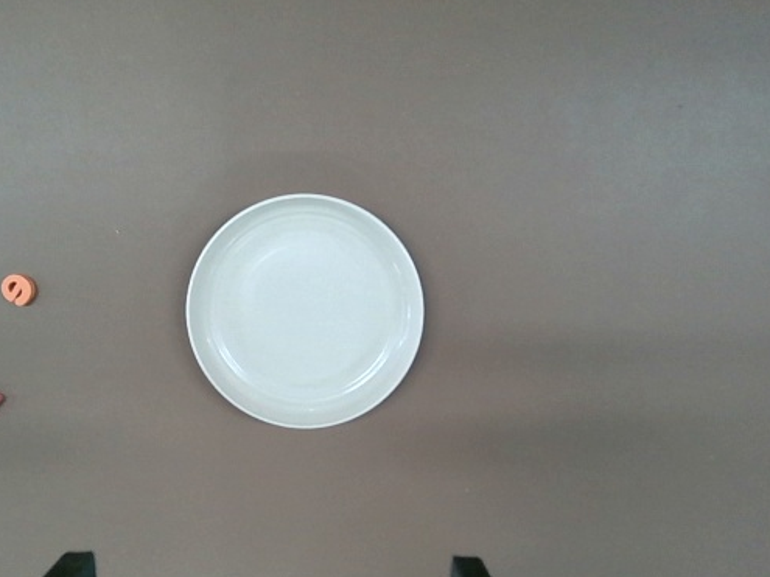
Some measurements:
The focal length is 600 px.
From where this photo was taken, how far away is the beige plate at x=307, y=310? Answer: 20.6 in
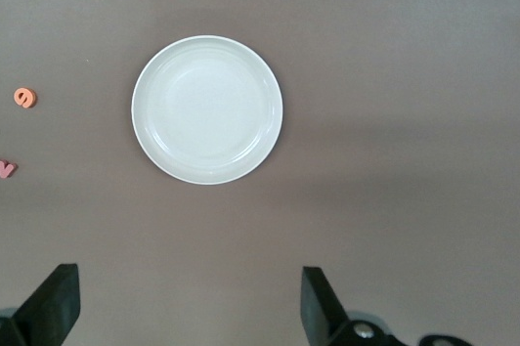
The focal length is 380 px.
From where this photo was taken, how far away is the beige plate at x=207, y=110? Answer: 20.3 in
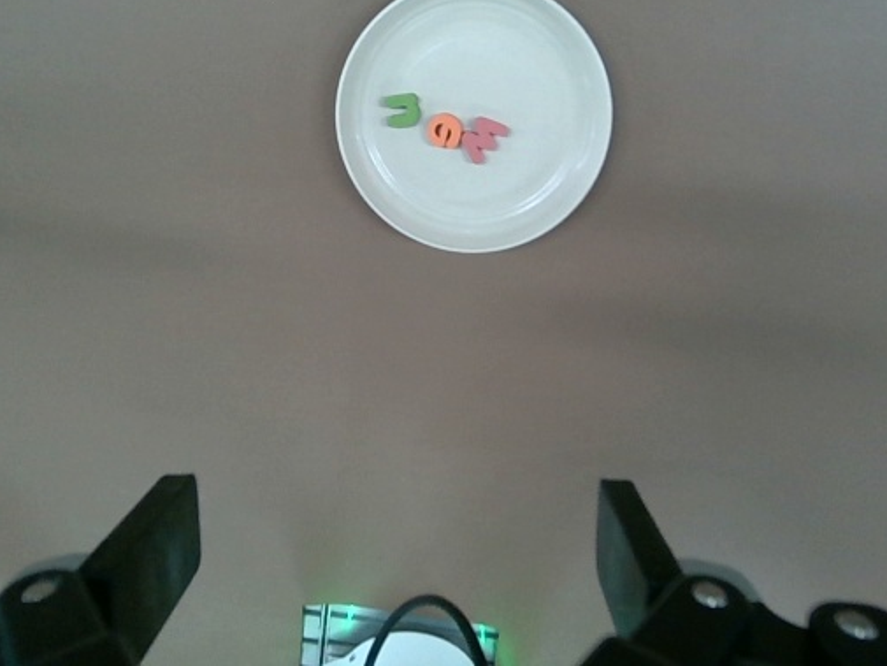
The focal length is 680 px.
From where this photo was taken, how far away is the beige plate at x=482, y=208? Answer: 20.9 in
